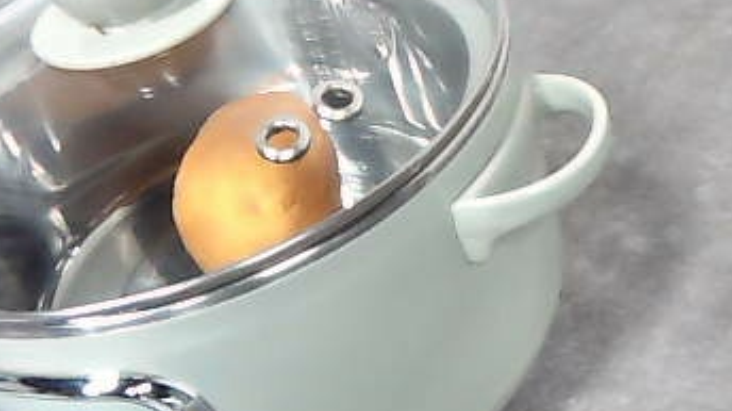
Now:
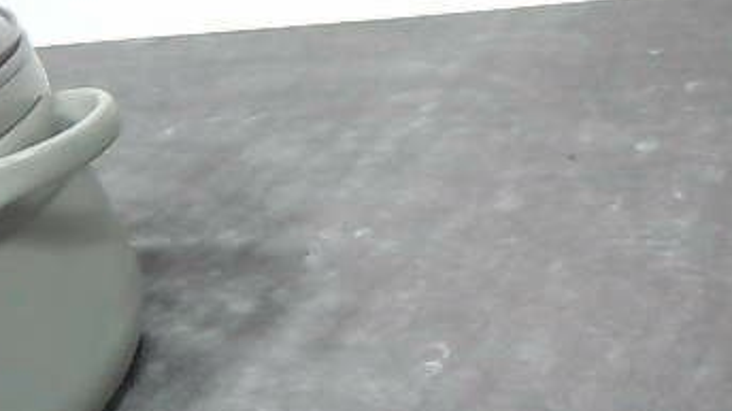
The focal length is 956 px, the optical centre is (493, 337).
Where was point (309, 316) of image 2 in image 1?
[708, 268]
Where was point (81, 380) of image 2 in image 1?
[529, 351]
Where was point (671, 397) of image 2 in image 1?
out of view
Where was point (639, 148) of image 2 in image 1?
out of view
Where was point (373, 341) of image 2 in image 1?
out of view
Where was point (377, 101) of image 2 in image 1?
out of view
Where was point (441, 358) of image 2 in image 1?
out of view
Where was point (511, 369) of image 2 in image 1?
out of view
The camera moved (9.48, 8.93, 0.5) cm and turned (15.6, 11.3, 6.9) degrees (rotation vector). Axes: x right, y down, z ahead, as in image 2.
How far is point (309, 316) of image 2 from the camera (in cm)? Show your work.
In image 1: (708, 268)
Lens distortion: small
Without the rotation = (708, 268) rotated by (-15.6, -11.3, -6.9) degrees = (523, 516)
Disparity in x = 523 - 309 = 214 px
Pixels from centre = 523 - 493 = 30 px
Depth = (focal length × move right - pixels from centre × move ahead) / disparity = (956 × 9.48 - 30 × 0.5) / 214 = (9062.88 - 15) / 214 = 9047.88 / 214 = 42.3 cm
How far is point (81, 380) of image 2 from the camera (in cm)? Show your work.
In image 1: (529, 351)
Lens distortion: small
Without the rotation = (529, 351) rotated by (-15.6, -11.3, -6.9) degrees = (354, 628)
Disparity in x = 354 - 81 = 273 px
Pixels from centre = 354 - 493 = -139 px
Depth = (focal length × move right - pixels from centre × move ahead) / disparity = (956 × 9.48 - (-139) × 0.5) / 273 = (9062.88 - (-69.5)) / 273 = 9132.38 / 273 = 33.5 cm
